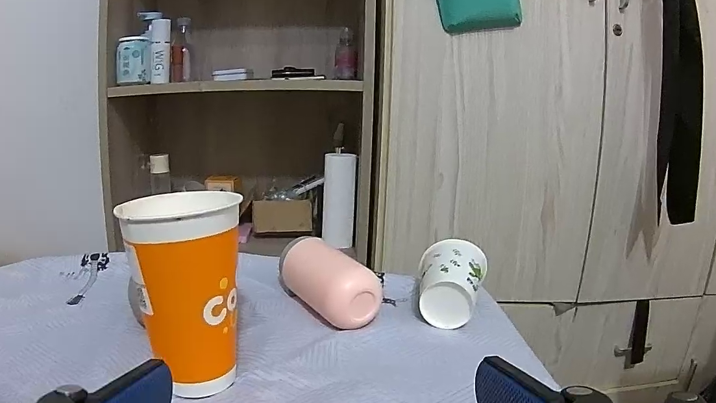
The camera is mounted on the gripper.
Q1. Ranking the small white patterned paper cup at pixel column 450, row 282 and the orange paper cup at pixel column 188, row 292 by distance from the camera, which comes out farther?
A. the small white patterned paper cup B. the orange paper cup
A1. A

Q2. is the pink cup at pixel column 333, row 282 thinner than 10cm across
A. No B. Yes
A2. B

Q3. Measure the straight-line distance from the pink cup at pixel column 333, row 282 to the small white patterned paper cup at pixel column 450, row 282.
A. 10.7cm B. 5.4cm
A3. A

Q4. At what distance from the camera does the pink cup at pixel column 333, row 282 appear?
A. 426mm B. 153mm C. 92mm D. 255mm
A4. A

